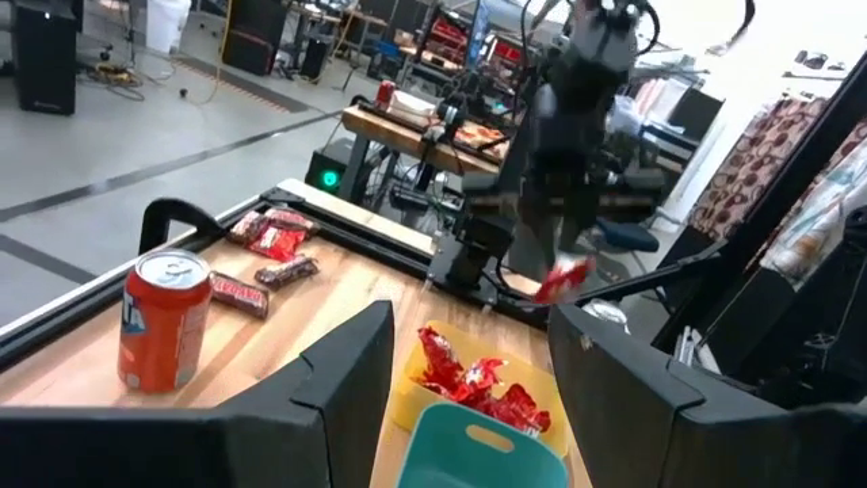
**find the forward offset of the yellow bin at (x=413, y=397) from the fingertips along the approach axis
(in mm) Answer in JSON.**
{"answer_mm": 274}

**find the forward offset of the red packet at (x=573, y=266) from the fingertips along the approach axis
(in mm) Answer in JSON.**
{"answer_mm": 259}

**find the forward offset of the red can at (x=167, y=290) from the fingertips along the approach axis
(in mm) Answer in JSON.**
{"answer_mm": 220}

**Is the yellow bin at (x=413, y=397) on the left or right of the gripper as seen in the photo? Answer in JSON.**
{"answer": "left"}

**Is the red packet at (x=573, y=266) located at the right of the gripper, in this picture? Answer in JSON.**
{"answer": true}

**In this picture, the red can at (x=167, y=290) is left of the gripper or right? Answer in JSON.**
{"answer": "left"}

